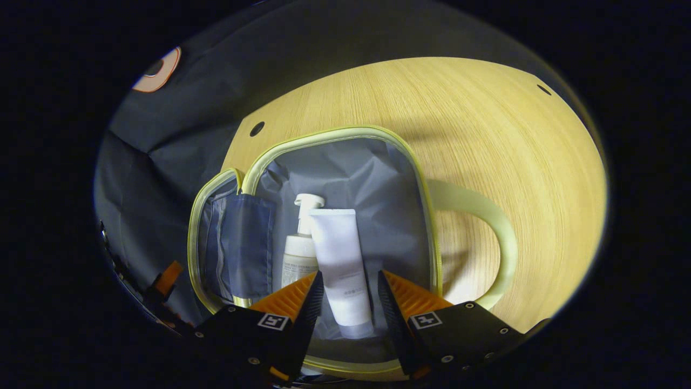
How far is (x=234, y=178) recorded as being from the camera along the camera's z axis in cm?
23.8

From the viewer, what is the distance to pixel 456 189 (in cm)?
17.4

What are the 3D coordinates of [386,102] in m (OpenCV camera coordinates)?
(0.066, -0.186, 0.246)

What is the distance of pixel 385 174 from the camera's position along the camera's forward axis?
177 mm

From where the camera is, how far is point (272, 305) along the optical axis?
0.268ft

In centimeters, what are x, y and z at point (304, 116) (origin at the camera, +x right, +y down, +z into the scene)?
(-8.8, -19.3, 31.0)

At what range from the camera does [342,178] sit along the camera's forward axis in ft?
0.671

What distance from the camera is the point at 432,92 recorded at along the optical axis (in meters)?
0.219

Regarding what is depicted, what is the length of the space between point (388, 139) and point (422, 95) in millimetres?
179

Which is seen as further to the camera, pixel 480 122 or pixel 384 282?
pixel 480 122

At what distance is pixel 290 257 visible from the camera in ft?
0.530

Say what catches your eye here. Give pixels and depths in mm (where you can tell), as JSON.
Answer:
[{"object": "white tube", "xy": [340, 265], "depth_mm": 149}, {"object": "open suitcase", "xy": [345, 162], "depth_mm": 192}, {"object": "white pump bottle", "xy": [299, 248], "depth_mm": 164}, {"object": "pale yellow-green handle", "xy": [507, 239]}, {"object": "wooden table", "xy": [486, 135], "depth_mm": 171}]

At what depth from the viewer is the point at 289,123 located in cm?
32.2

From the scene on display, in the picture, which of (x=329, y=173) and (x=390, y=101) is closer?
(x=329, y=173)

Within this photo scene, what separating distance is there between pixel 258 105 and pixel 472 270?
615 mm

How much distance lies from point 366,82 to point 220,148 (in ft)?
1.606

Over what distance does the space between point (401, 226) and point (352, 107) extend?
0.244 meters

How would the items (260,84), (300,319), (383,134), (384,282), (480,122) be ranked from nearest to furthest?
(300,319), (384,282), (383,134), (480,122), (260,84)
